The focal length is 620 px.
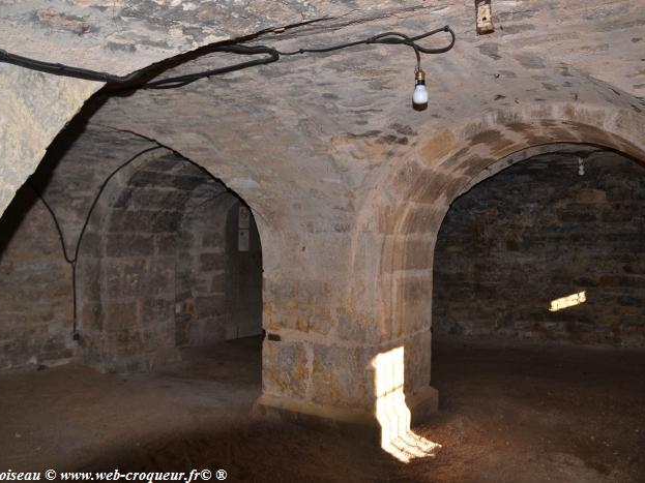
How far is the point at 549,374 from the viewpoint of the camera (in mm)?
7023

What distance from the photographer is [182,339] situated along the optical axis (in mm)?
7930

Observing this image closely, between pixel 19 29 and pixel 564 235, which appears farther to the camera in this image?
pixel 564 235

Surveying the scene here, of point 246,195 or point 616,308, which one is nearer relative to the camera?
point 246,195

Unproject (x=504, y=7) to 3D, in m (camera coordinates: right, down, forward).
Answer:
(0.74, -0.95, 2.53)

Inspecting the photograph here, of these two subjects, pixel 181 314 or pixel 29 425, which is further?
pixel 181 314

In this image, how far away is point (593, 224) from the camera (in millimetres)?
8522

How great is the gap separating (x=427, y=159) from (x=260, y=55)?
1.63m

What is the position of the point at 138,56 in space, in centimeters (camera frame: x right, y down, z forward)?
(-69, -69, 234)

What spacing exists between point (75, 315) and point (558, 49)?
5501 millimetres

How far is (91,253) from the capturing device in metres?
6.57

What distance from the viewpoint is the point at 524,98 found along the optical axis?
12.4ft

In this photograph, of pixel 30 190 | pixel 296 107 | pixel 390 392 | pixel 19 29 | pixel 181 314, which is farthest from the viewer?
pixel 181 314

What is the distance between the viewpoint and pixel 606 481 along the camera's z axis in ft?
13.3

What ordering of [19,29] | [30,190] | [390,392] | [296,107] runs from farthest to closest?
[30,190]
[390,392]
[296,107]
[19,29]

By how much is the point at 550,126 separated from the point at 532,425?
2.54 meters

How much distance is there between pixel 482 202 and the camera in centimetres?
912

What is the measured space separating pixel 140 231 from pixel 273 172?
289 centimetres

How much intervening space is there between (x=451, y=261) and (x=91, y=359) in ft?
17.4

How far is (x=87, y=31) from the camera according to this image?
2.14m

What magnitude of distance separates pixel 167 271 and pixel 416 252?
3.42 m

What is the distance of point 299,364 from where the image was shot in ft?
16.0

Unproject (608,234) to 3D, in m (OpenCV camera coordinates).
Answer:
(3.91, -0.10, 8.47)
